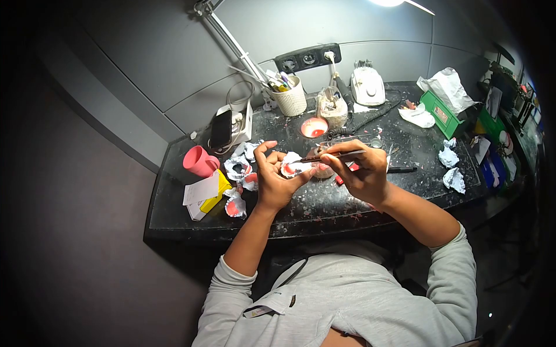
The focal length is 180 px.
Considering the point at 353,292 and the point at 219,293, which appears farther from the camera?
the point at 219,293

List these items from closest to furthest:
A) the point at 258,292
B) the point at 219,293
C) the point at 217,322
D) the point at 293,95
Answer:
the point at 217,322 < the point at 219,293 < the point at 258,292 < the point at 293,95

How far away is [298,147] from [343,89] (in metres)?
0.245

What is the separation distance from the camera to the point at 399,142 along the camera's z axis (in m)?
0.404

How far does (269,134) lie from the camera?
57.1 cm

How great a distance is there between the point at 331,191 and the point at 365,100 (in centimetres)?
31.5

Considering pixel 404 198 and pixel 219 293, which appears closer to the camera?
pixel 404 198

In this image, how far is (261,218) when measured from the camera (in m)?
0.362

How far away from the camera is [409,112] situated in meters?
0.403

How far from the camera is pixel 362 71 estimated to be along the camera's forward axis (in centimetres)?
46.3

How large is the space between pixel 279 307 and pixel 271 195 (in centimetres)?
21.4

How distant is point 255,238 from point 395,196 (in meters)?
0.290

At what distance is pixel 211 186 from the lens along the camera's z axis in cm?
50.5

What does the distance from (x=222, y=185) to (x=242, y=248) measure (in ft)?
0.662

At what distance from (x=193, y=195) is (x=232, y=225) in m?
0.166

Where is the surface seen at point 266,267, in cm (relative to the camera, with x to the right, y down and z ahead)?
(-3.1, 25.9, 44.7)

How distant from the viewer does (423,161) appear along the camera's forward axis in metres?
0.355

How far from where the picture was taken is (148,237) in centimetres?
57.2

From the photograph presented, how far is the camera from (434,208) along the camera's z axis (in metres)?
0.242

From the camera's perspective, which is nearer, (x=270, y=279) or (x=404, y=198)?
(x=404, y=198)

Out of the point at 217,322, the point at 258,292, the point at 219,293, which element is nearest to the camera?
the point at 217,322

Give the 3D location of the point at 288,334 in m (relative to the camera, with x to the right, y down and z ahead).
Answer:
(0.017, 0.232, 0.181)

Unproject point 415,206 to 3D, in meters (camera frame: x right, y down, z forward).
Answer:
(0.251, 0.057, 0.253)
